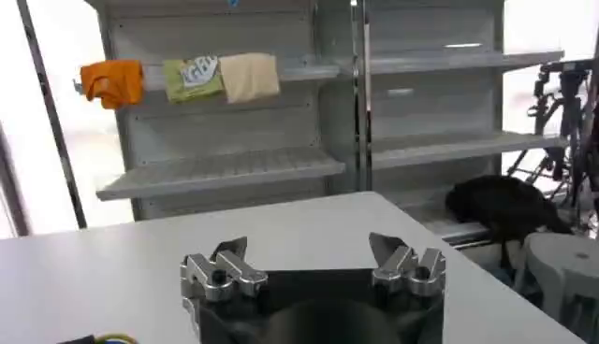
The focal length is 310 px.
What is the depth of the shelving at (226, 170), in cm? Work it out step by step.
Actual size ≈ 86.7 cm
Opposite edges: (110, 184), (331, 158)
Size in the image = √((331 - 110)² + (184 - 158)²) = 223 px
Depth = focal length · actual size / size in the image = 310 · 86.7 / 223 = 120.5 cm
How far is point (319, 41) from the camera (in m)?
1.40
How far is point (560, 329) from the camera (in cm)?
27.2
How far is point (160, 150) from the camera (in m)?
1.44
